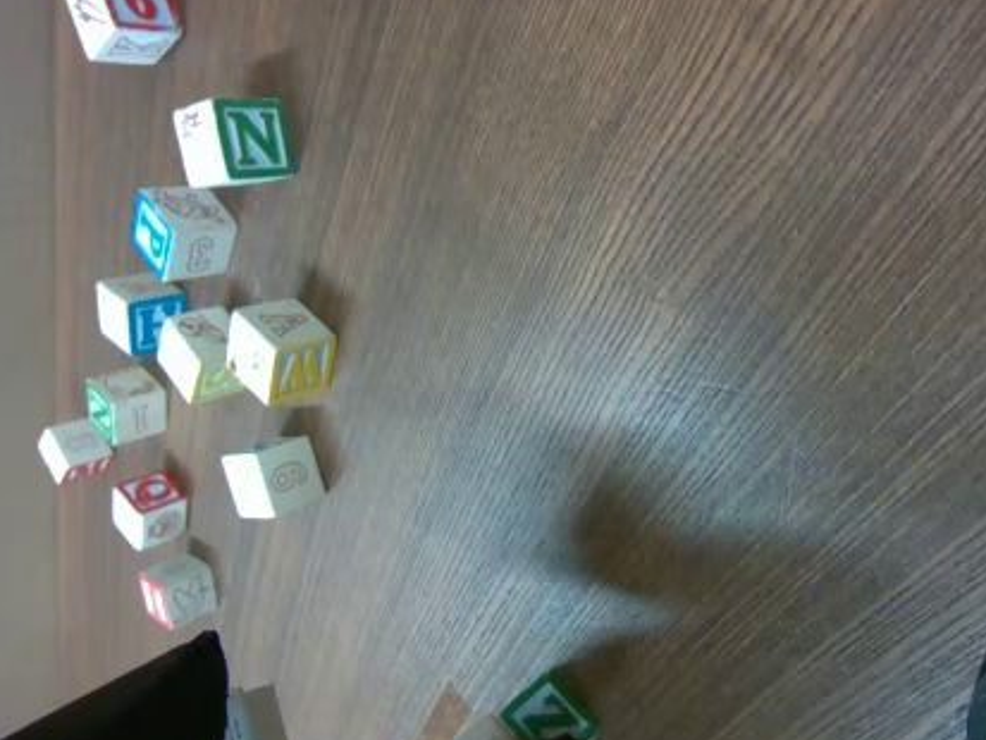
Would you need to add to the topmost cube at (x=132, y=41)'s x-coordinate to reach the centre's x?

Yes.

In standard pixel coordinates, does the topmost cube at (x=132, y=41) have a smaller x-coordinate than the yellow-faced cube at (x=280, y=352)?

Yes.

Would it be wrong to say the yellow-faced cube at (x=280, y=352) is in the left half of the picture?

No.

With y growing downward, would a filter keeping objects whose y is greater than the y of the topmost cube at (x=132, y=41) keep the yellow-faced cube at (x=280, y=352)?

Yes.

